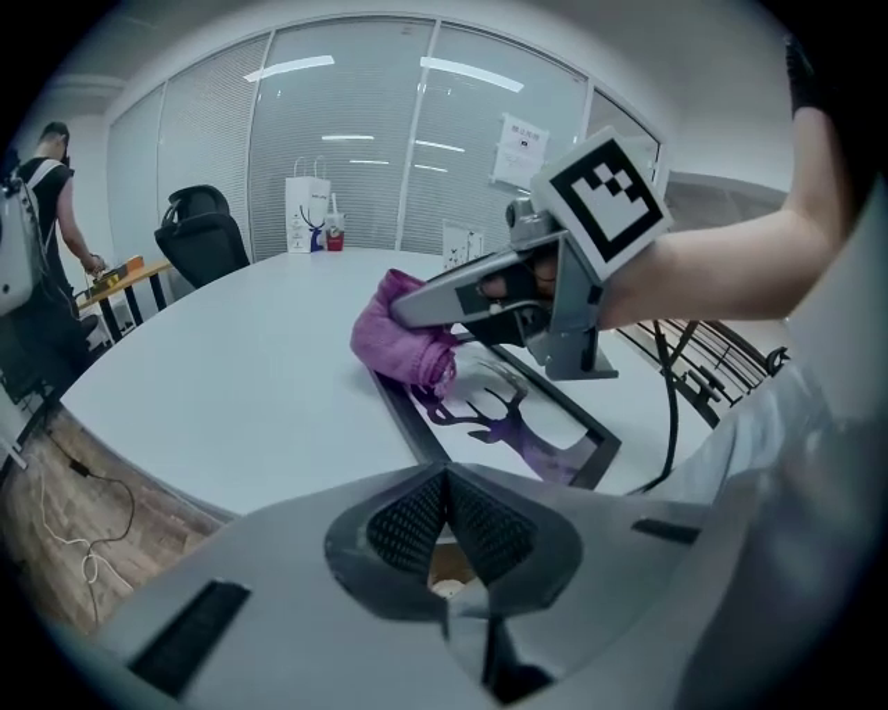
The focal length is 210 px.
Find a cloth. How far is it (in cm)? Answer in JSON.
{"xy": [418, 355], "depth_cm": 14.7}
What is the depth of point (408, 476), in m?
0.090
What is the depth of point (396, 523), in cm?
6.0
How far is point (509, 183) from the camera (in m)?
1.091
